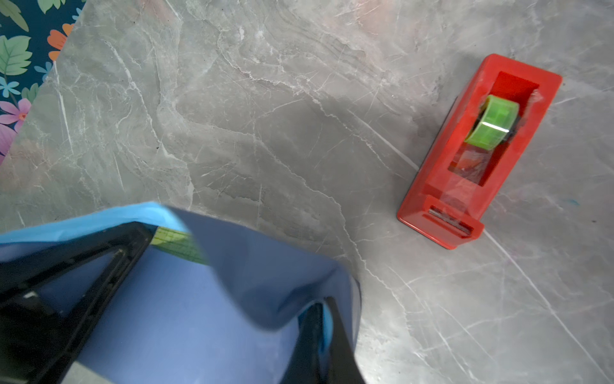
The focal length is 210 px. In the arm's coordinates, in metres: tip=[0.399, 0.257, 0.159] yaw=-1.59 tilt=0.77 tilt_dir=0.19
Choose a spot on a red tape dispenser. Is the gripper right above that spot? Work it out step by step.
Red tape dispenser: pixel (497, 112)
Where the gripper would land: (318, 308)
Gap right in the picture ≈ 0.126 m
Gap up in the picture ≈ 0.116 m
Picture right, in the arm's axes = (cos(yaw), sin(yaw)) = (cos(-1.59), sin(-1.59)) = (-0.019, -1.000)
Picture up, in the arm's axes = (-sin(yaw), cos(yaw)) = (1.000, -0.019)
Move = gap right × picture right + gap up × picture up = 0.126 × (-0.019, -1.000) + 0.116 × (1.000, -0.019) = (0.114, -0.128) m
Goal = tip + move = (0.399, 0.257) + (0.114, -0.128) = (0.513, 0.129) m
Length of the move = √(0.114² + (-0.128)²) = 0.171 m
Lined up (within 0.02 m)? 0.171 ≥ 0.02, so no
